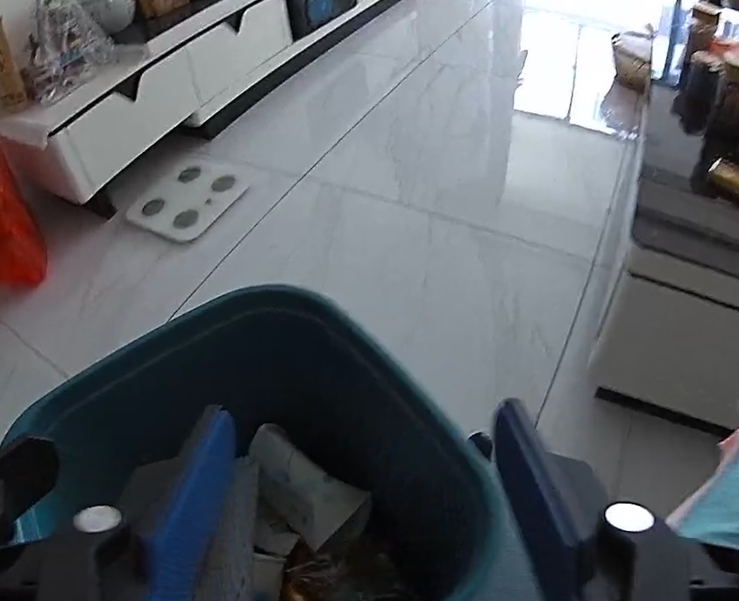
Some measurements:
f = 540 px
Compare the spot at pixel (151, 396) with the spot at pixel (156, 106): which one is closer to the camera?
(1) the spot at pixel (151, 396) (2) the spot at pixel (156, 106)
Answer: 1
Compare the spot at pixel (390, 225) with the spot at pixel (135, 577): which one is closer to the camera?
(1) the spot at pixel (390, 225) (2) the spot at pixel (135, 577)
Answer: 2
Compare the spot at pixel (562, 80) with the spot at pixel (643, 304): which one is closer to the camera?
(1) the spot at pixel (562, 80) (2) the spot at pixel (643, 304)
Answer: 2
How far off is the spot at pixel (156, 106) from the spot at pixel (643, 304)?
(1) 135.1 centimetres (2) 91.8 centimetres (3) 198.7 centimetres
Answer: 1
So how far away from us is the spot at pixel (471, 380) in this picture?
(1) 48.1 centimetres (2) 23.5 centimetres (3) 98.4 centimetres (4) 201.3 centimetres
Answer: 3
